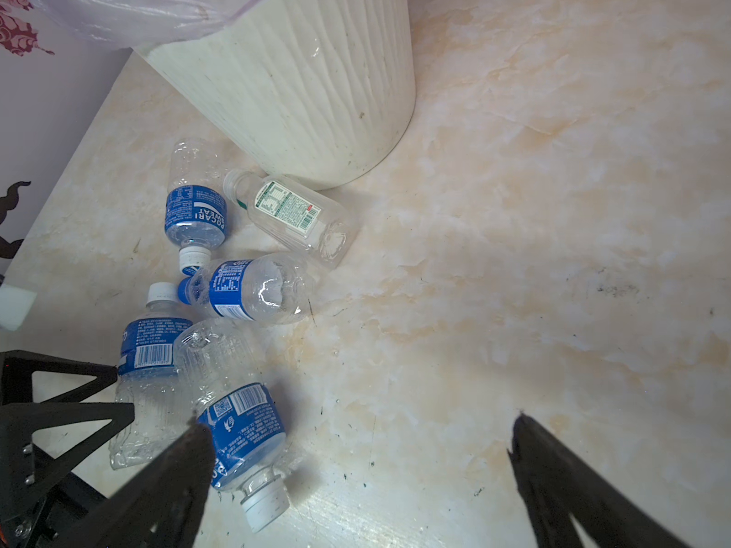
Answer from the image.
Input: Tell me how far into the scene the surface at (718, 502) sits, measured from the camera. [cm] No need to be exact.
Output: The surface at (718, 502) sits about 19 cm away.
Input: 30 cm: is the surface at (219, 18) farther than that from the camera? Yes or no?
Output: No.
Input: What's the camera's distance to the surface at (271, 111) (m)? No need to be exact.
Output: 0.24 m from the camera.
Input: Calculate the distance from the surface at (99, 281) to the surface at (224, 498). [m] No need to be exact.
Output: I get 0.34 m.
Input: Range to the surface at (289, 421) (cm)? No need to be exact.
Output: Roughly 29 cm.
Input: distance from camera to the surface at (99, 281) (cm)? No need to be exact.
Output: Roughly 43 cm from the viewpoint.
